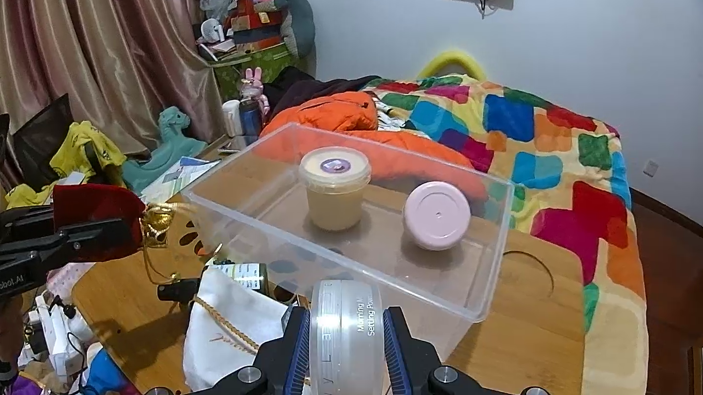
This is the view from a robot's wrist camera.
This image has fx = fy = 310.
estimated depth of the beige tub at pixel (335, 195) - 27.2 cm
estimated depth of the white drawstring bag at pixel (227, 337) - 16.3 cm
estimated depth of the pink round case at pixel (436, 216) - 26.0 cm
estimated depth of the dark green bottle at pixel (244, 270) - 22.4 cm
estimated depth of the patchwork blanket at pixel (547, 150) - 60.0 cm
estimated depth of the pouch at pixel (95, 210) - 14.5 cm
